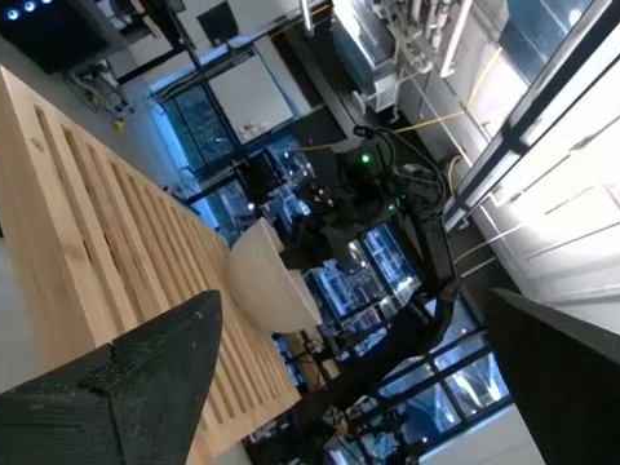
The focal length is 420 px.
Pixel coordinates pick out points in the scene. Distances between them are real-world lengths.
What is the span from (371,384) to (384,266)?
11.756 feet

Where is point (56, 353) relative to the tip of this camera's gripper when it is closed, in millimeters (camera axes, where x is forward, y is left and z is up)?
(88, 132, -37)

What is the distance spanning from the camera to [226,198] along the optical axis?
4858 mm

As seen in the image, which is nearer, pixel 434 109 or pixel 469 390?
pixel 469 390

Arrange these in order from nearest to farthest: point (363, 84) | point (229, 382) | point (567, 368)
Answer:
1. point (567, 368)
2. point (229, 382)
3. point (363, 84)

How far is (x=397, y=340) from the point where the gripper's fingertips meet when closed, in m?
0.645

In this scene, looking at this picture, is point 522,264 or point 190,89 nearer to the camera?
point 522,264

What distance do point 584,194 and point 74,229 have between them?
362.3 cm

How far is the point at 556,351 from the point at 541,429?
0.017 m

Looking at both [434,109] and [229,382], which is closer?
[229,382]

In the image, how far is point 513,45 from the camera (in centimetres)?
259.9

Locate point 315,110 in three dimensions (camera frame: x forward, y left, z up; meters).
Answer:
(4.987, -0.072, 1.450)

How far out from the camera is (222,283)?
0.482m

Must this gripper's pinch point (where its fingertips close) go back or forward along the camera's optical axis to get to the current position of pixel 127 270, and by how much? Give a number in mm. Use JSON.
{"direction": "forward", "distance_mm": 160}

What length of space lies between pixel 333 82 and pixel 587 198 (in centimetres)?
302.9

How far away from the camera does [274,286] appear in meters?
0.491

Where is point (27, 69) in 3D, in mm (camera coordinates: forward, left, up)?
(3064, 2057, 1192)

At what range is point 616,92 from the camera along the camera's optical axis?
7.984 ft

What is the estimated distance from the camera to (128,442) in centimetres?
6.4

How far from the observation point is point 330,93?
4.981 meters

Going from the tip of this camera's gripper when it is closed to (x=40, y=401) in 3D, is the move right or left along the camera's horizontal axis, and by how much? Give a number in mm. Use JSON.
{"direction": "left", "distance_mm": 42}

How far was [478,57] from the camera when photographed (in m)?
3.607

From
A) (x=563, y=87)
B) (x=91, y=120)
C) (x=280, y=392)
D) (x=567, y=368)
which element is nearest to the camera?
(x=567, y=368)

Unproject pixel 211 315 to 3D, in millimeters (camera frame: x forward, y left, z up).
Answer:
(96, 22, -19)

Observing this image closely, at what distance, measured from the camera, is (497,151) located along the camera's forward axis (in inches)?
114.60

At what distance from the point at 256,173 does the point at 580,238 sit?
3.252m

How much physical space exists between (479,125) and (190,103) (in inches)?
133.27
